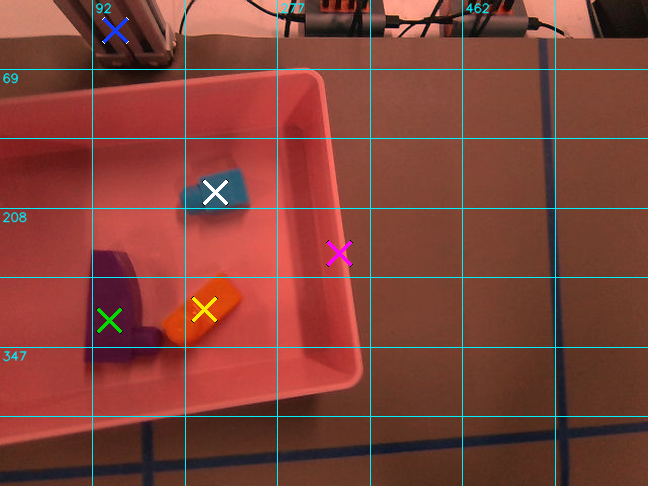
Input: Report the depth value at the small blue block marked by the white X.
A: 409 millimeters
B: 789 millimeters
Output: A
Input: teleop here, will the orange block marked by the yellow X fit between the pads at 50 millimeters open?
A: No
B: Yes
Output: B
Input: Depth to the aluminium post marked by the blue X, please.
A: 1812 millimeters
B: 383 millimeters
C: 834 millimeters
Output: B
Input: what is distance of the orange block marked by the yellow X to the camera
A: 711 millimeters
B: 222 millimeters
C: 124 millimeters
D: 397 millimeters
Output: D
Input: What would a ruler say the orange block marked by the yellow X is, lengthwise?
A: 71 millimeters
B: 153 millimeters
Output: A
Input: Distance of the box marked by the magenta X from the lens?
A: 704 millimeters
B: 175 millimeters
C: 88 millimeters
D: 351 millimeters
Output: D
